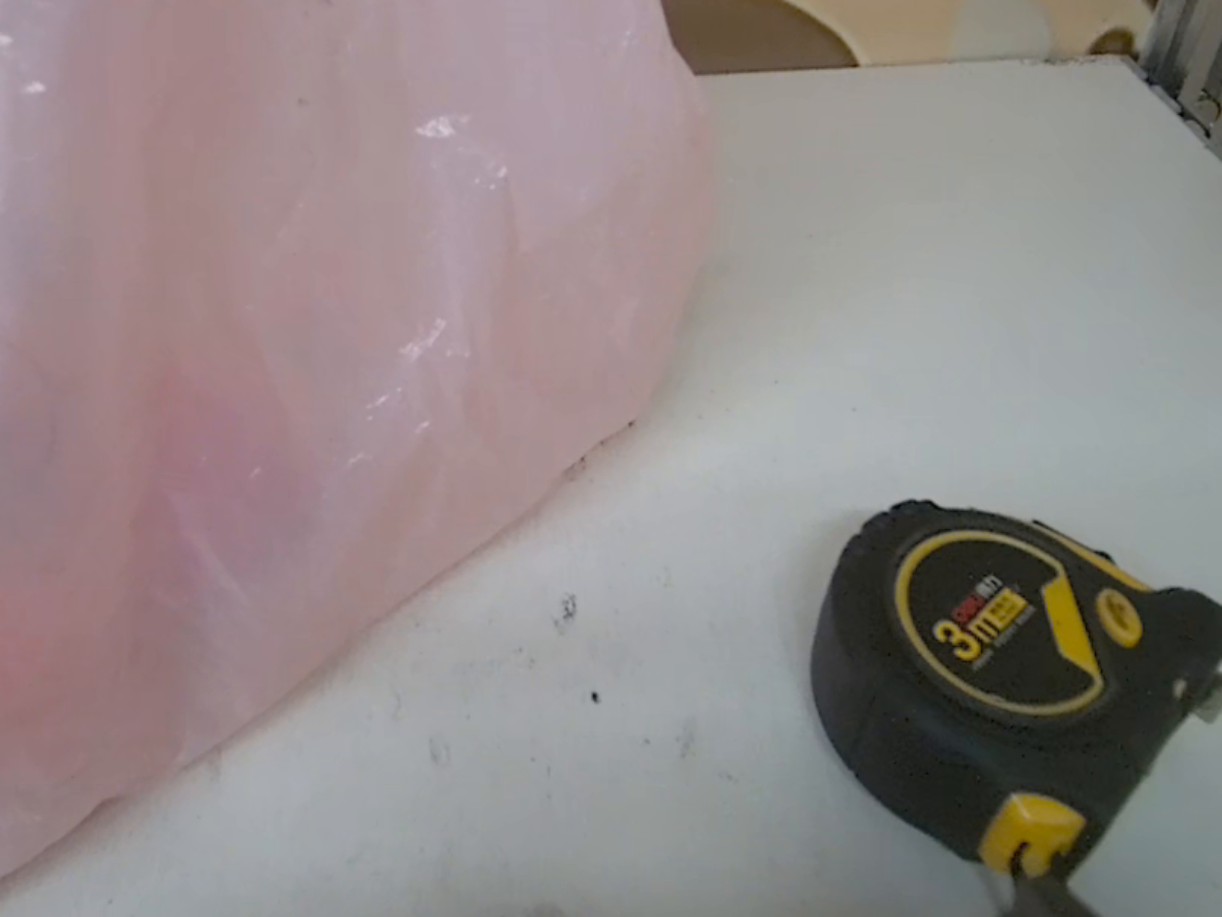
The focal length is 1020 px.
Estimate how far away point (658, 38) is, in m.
0.18
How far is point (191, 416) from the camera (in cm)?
17.1
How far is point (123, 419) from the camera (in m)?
0.16
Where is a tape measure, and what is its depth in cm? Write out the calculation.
Location: (1004, 673)
Endpoints: (944, 846), (1076, 541)
Size in the image = √((1076 − 944)² + (846 − 541)²) = 332 px
Physical size ≈ 6.1 cm
Distance from the camera = focal length × physical size / size in the image = 1020 × 6.1 / 332 = 18.7 cm
